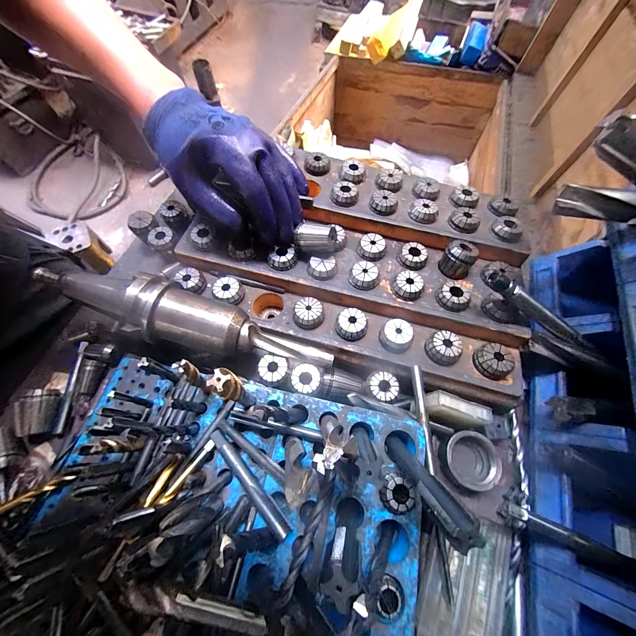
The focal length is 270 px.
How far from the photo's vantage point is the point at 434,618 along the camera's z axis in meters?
0.200

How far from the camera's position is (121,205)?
1.418 metres

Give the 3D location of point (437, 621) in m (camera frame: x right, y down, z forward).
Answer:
(0.088, 0.222, 0.199)

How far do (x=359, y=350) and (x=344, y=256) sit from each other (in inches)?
4.25

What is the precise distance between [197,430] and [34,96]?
2127 millimetres

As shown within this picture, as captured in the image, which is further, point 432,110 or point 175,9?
point 175,9

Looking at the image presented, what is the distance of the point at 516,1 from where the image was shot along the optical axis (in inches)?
31.78

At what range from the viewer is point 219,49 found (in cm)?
205.8

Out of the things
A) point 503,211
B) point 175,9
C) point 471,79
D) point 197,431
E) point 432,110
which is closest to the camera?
point 197,431

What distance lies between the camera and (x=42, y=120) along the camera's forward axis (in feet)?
4.710

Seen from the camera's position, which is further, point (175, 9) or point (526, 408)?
point (175, 9)

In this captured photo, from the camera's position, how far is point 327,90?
94.2 cm

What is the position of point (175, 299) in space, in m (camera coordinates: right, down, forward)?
(-0.129, -0.017, 0.245)

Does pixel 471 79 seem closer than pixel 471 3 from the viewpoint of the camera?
Yes

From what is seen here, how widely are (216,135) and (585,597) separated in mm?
441

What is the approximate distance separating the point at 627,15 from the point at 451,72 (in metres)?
0.444

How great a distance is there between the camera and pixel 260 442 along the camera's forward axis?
22.9cm

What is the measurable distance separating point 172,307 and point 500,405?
317mm

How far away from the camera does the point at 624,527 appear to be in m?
0.235

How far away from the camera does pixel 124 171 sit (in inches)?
56.11

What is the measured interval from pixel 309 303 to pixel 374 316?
0.070 m

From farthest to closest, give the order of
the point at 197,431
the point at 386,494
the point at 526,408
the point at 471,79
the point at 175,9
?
the point at 175,9
the point at 471,79
the point at 526,408
the point at 197,431
the point at 386,494

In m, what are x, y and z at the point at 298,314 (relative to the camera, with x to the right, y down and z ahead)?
(-0.019, -0.003, 0.272)
